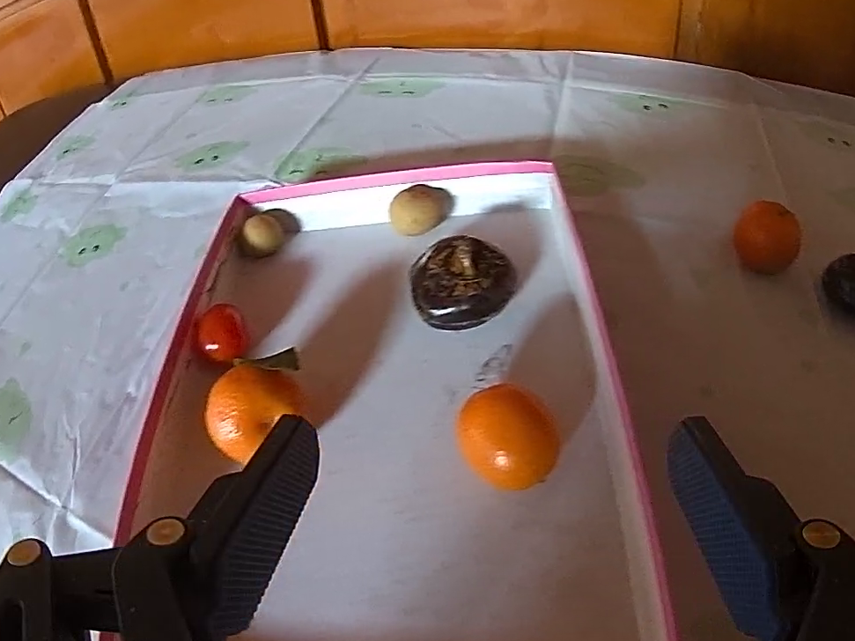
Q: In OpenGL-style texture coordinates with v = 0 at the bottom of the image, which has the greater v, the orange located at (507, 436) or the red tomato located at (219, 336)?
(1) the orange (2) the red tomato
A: 2
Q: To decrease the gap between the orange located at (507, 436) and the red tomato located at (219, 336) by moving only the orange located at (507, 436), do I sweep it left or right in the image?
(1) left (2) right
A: 1
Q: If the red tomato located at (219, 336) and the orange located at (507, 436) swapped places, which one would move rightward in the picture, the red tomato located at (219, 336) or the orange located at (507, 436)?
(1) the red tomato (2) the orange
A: 1
